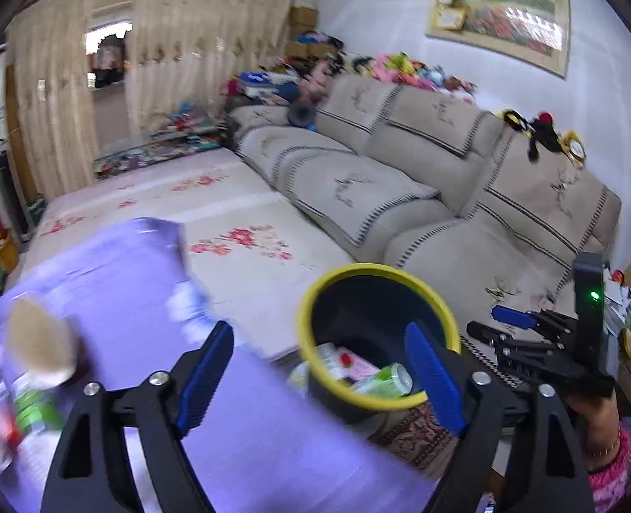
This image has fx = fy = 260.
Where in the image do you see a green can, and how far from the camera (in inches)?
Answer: 386,382, 14.6 inches
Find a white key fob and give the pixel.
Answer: I can't spot any white key fob.
